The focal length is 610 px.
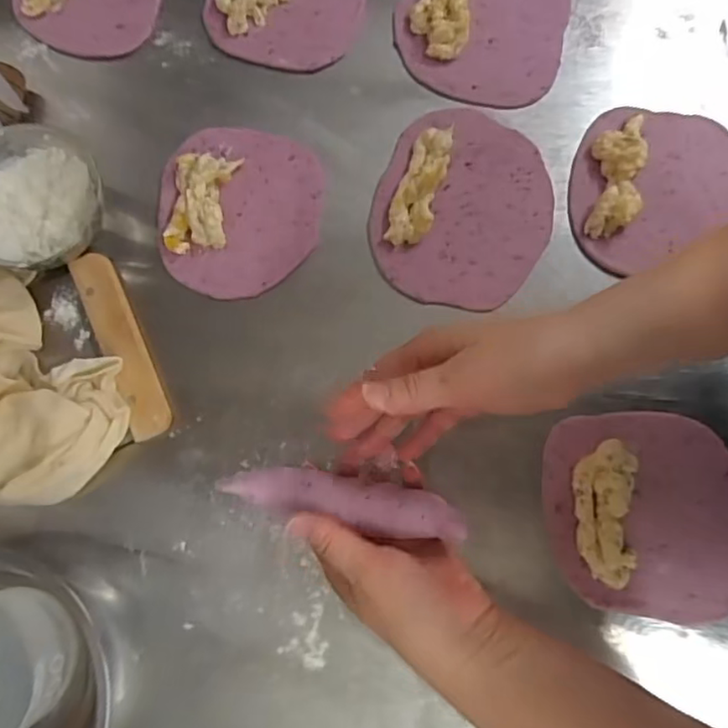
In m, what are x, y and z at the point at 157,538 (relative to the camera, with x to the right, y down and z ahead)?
(-0.150, 0.126, 0.446)

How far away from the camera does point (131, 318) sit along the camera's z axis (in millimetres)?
457

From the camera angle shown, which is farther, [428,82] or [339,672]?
[428,82]

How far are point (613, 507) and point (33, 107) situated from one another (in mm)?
563

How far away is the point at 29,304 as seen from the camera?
17.81 inches

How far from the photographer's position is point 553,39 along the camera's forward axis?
1.700ft

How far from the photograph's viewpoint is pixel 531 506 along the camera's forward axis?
453 millimetres

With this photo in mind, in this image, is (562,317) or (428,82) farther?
(428,82)

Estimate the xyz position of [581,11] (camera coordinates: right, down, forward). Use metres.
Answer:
(0.189, -0.307, 0.522)

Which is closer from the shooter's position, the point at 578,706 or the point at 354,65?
the point at 578,706

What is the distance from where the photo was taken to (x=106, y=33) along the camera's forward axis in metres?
0.508

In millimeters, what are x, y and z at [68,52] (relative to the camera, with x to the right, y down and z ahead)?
(-251, -264, 506)

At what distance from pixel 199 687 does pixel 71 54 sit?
0.509 metres

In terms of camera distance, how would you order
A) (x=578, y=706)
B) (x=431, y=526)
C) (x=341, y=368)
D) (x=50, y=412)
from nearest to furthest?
(x=578, y=706) → (x=431, y=526) → (x=50, y=412) → (x=341, y=368)

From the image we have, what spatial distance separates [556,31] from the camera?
518 mm

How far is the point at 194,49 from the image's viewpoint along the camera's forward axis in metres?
0.515

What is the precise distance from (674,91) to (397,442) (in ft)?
1.272

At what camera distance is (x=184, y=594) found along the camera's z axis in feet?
1.443

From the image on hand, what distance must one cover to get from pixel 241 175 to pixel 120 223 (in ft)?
0.435

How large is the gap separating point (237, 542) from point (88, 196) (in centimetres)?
28.5

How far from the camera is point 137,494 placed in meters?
0.452

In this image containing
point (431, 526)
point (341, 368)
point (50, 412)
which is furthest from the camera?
point (341, 368)

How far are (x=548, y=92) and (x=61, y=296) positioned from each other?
0.429 metres
